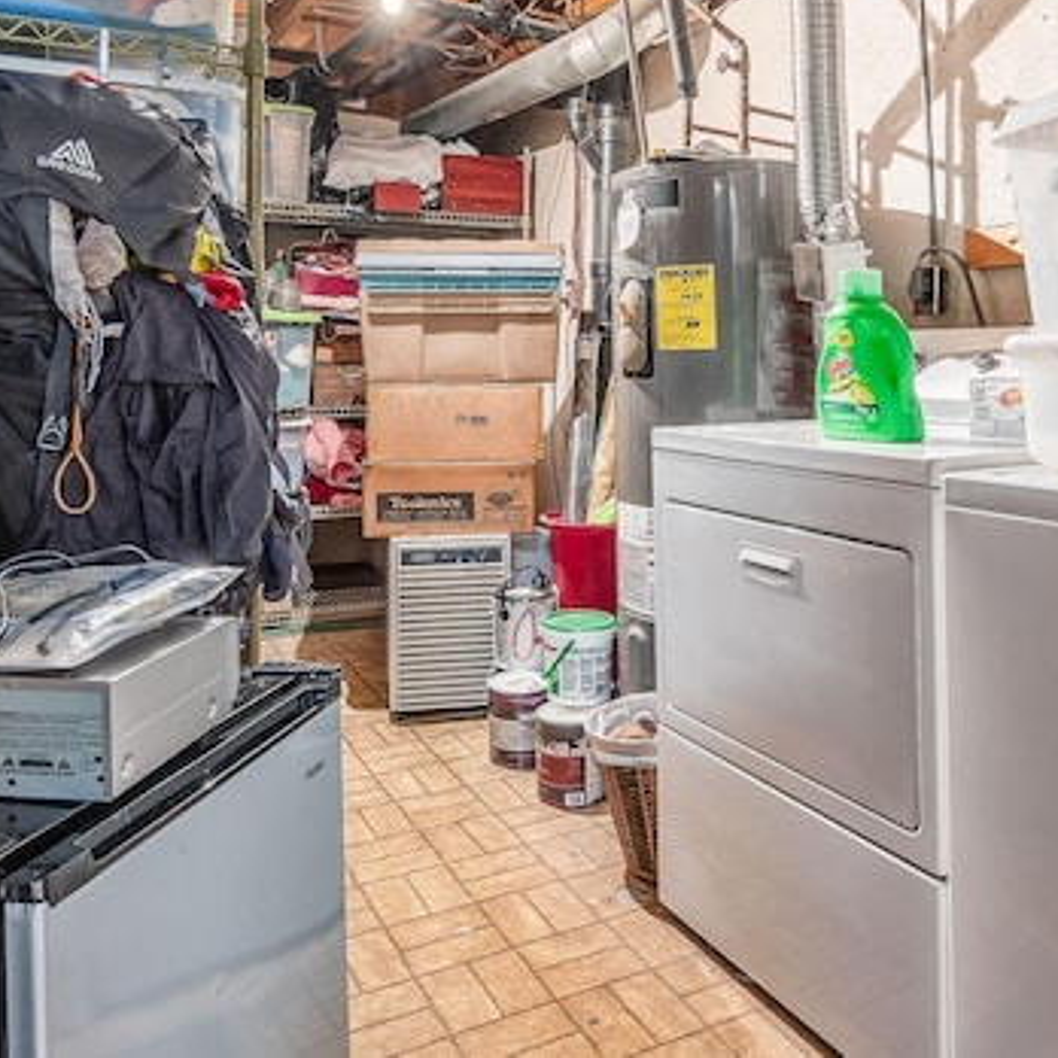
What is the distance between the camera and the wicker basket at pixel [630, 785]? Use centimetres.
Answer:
The depth is 216.6 centimetres.
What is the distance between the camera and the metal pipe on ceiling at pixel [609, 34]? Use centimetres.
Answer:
The depth is 329.7 centimetres.
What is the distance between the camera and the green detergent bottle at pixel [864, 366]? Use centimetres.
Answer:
The depth is 178.5 centimetres.
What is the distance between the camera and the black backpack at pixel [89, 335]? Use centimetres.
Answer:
The depth is 147.8 centimetres.
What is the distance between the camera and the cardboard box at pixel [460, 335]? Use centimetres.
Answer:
The depth is 330.5 centimetres.
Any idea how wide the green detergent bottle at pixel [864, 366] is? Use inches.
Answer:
I'd say 5.7 inches.
